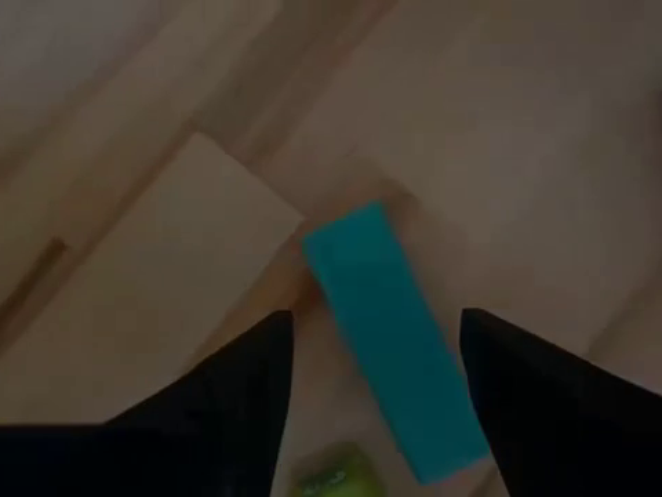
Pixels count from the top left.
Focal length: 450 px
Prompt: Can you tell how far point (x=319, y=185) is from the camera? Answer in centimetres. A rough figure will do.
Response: About 14 cm from the camera.

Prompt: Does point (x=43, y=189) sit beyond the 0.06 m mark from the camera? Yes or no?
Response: yes

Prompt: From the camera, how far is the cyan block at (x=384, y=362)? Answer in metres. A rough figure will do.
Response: 0.12 m.

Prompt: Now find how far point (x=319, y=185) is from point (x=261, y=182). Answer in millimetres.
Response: That's roughly 17 mm.

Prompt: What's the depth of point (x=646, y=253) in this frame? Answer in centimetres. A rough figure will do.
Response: 14 cm, roughly.

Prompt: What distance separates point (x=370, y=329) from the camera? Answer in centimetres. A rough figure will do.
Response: Roughly 12 cm.

